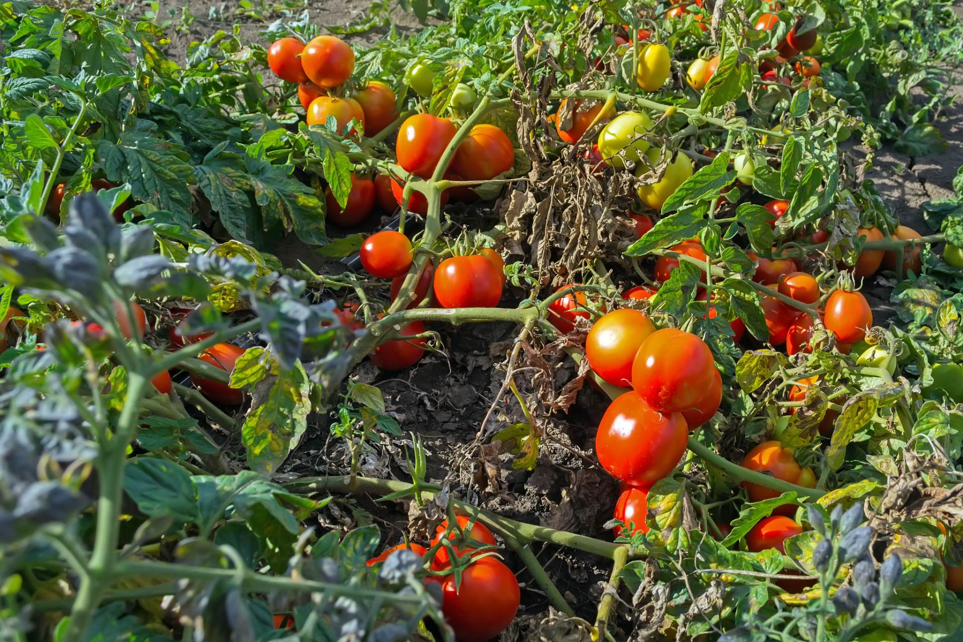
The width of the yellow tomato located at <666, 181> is 4 centimetres.
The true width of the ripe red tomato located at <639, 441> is 7 centimetres.
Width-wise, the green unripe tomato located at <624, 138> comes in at 6 centimetres.
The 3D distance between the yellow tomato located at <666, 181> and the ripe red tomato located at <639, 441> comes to 33 centimetres.
